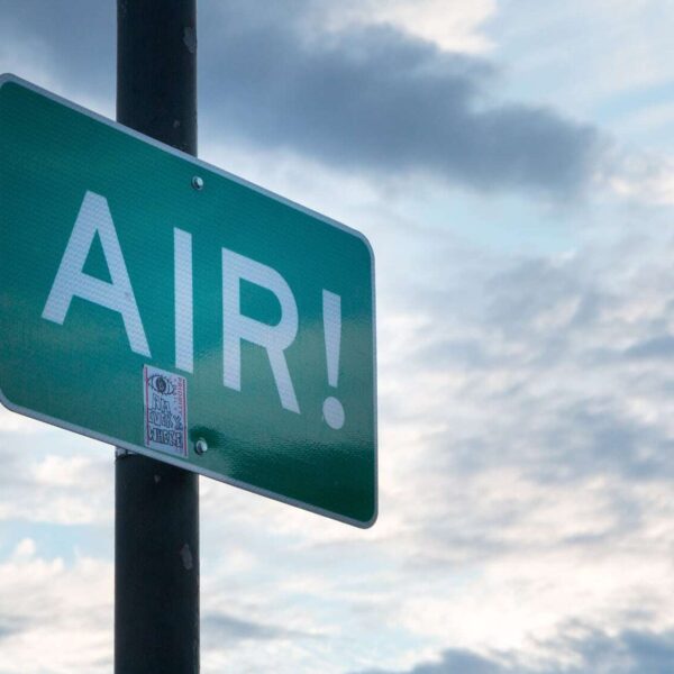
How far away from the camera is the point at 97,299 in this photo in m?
3.63

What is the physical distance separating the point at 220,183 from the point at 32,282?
0.70 m

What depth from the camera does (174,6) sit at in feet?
13.8

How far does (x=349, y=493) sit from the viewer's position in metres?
4.13

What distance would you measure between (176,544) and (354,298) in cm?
91

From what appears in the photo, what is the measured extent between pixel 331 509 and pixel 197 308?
64cm

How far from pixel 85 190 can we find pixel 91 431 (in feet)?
1.88

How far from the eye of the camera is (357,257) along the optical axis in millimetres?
4410

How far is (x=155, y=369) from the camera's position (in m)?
3.70

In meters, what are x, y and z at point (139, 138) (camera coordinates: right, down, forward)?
(-0.48, -0.48, 3.88)

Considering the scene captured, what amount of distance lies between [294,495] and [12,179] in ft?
3.42

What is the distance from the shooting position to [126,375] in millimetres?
3635

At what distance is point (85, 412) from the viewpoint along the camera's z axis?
3555 millimetres

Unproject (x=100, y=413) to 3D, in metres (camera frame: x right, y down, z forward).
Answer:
(-0.53, 0.17, 3.58)

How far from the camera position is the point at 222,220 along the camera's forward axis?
158 inches

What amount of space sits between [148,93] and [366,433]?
3.45 feet

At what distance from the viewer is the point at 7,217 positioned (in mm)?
3551

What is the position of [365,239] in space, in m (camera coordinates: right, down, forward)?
(0.08, -0.27, 4.45)
